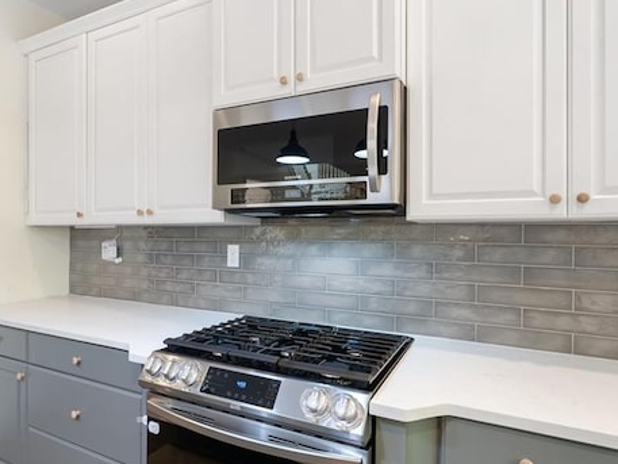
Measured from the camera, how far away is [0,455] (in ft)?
7.44

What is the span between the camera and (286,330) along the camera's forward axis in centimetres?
183

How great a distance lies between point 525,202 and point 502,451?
688mm

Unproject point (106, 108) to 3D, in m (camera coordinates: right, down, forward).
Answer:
(-1.06, -0.64, 2.34)

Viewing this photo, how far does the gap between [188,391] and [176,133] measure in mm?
1166

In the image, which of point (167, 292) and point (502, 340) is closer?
point (502, 340)

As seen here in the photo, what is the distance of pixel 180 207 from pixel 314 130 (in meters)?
0.80

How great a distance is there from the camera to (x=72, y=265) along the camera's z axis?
2960mm

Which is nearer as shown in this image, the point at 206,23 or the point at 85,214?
the point at 206,23

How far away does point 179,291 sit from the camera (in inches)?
99.0

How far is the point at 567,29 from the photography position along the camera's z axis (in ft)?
4.35

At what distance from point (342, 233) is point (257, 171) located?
50 centimetres

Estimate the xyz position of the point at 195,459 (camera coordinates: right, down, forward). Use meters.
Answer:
(-0.38, 0.75, 1.51)

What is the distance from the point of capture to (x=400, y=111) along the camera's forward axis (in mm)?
1522

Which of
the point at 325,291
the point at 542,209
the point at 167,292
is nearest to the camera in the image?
the point at 542,209

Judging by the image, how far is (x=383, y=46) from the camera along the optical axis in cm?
153

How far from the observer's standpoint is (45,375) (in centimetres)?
205

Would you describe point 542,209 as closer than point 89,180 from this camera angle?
Yes

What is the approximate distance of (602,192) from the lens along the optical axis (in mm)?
1302

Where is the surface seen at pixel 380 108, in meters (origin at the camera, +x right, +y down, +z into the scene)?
(0.23, -0.40, 1.51)

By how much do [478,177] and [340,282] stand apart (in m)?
0.81

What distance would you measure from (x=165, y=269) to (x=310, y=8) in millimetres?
1588

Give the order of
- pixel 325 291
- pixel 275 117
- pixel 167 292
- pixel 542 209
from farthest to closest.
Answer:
pixel 167 292
pixel 325 291
pixel 275 117
pixel 542 209
